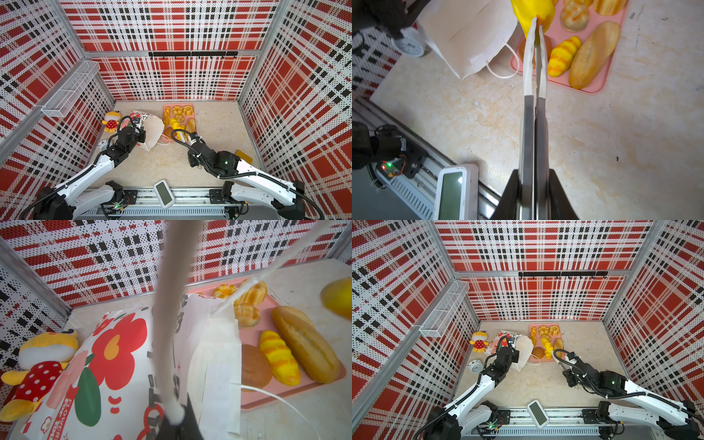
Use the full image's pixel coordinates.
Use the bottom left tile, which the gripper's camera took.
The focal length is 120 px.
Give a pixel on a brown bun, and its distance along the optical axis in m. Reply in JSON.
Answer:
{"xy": [255, 367], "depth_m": 0.246}

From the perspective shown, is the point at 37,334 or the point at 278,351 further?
the point at 37,334

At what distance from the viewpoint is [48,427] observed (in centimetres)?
12.0

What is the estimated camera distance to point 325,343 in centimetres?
25.3

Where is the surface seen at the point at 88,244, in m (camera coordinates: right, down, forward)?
(-0.284, -0.251, 0.388)

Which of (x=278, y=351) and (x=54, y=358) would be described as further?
(x=54, y=358)

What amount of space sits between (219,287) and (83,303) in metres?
0.553

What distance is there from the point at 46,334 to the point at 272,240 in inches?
32.12

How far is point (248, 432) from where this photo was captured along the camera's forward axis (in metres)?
0.223

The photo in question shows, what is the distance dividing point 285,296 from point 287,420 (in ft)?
1.196

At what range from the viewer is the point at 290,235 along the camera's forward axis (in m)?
0.494

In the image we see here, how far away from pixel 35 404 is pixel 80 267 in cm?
39.2

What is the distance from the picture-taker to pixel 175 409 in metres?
0.071

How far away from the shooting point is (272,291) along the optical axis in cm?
44.0

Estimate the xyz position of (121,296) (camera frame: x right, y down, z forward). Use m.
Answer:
(-0.250, -0.136, 0.541)

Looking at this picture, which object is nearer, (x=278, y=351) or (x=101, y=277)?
(x=278, y=351)

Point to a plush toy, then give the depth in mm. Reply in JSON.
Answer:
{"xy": [38, 372], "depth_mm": 265}

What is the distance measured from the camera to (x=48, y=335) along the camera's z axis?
1.008 ft

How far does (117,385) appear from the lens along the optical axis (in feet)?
0.388
